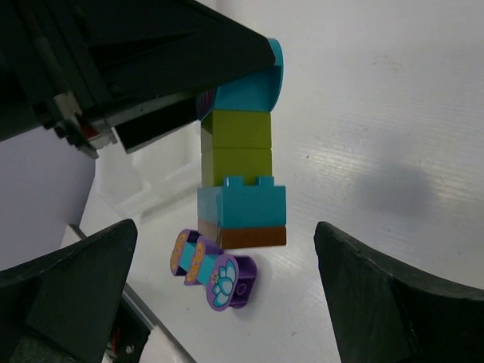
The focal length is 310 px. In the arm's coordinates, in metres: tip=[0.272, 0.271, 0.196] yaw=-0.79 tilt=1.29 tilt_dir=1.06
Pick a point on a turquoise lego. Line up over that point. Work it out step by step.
Turquoise lego: at (234, 205)
Going straight down, the gripper lands at: (223, 228)
Offset right in the image: about 0.011 m
Offset up in the image: about 0.009 m
Image right, in the arm's axes = (cos(yaw), sin(yaw)) = (cos(-0.79), sin(-0.79)) = (0.704, -0.710)
Image up, in the arm's axes = (-sin(yaw), cos(yaw)) = (0.710, 0.704)
Move = offset right * image right + offset up * image up = 0.011 * (0.704, -0.710) + 0.009 * (0.710, 0.704) = (0.014, -0.001) m
New position = tip + move = (0.272, 0.271) + (0.014, -0.001) = (0.286, 0.270) m
Length of the move = sqrt(0.014^2 + (-0.001)^2) = 0.014 m
Lined up before moving (within 0.02 m)? 0.014 < 0.02, so yes
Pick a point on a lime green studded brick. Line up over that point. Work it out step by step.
Lime green studded brick: at (227, 129)
Going straight down, the gripper lands at: (223, 228)
Offset right in the image: about 0.009 m
Offset up in the image: about 0.046 m
Image right, in the arm's axes = (cos(yaw), sin(yaw)) = (cos(-0.79), sin(-0.79)) = (0.704, -0.710)
Image up, in the arm's axes = (-sin(yaw), cos(yaw)) = (0.710, 0.704)
Move = offset right * image right + offset up * image up = 0.009 * (0.704, -0.710) + 0.046 * (0.710, 0.704) = (0.039, 0.026) m
New position = tip + move = (0.272, 0.271) + (0.039, 0.026) = (0.311, 0.297) m
Length of the move = sqrt(0.039^2 + 0.026^2) = 0.047 m
Lined up before moving (within 0.02 m)? 0.047 >= 0.02, so no
